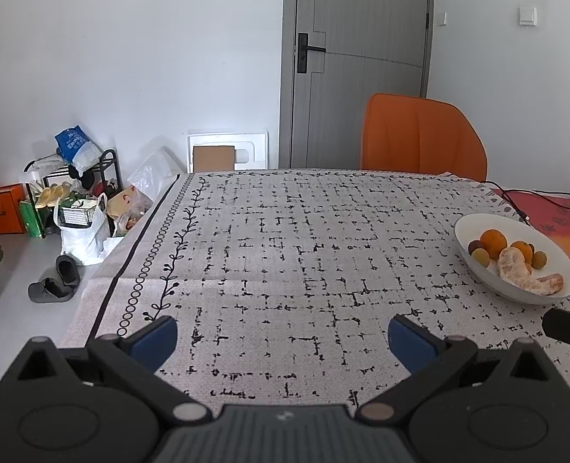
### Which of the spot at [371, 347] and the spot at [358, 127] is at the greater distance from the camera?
The spot at [358, 127]

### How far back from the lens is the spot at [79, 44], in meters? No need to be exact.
1.4 m

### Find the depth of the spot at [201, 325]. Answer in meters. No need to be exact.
0.3 m

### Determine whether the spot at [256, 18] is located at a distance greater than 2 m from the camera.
No

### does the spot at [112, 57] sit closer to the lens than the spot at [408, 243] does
No

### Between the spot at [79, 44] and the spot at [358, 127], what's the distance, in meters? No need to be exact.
1.8 m

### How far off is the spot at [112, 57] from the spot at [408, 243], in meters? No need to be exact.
1.9 m

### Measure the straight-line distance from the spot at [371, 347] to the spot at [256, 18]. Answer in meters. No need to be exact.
1.7 m

